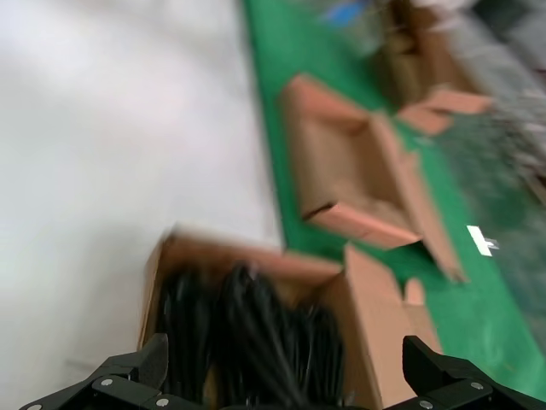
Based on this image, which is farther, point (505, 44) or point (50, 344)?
point (505, 44)

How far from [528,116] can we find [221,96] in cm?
654.0

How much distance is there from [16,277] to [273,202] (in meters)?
0.267

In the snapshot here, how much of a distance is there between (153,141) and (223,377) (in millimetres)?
246

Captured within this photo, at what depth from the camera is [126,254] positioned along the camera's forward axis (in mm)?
279

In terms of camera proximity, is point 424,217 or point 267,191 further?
point 424,217

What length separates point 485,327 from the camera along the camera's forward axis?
562 millimetres

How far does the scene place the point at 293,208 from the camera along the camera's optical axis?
0.425 meters

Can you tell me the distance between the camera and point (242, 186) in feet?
1.328

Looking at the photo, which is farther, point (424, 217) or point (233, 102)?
point (424, 217)

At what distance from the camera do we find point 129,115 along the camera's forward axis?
14.15 inches

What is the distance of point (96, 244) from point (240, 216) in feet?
0.499

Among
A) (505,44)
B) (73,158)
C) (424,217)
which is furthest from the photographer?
(505,44)

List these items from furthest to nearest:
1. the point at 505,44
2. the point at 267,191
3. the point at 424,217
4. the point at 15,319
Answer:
1. the point at 505,44
2. the point at 424,217
3. the point at 267,191
4. the point at 15,319

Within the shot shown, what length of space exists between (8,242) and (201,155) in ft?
0.681

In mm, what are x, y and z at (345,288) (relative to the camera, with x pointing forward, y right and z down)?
(335, 71, 82)

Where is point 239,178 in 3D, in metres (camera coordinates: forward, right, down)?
(0.408, -0.043, -0.034)

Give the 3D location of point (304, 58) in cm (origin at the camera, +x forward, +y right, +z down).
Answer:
(71.1, 6.5, -31.6)

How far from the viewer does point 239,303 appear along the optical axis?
0.796ft

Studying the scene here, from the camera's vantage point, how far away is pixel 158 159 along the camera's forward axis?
352 millimetres

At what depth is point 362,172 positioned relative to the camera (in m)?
0.581

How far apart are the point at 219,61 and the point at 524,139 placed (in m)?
6.271

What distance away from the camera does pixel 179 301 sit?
0.819ft
